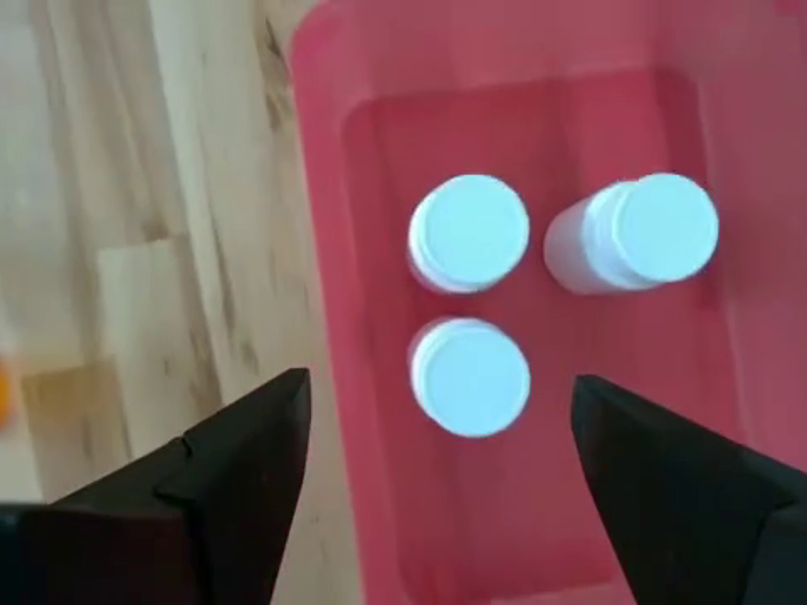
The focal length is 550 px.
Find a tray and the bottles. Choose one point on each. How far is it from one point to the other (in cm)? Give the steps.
Tray: pixel (767, 336), depth ≈ 23.4 cm
Bottles: pixel (468, 232), depth ≈ 17.5 cm
Gap in the image plane ≈ 14.2 cm
Depth gap = 23.4 - 17.5 = 5.9 cm
Straight-line distance = √(gap in the image plane² + depth gap²) = √(14.2² + 5.9²) = 15.4 cm
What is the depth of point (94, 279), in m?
0.243
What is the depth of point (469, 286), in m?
0.182
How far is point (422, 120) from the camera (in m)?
0.247
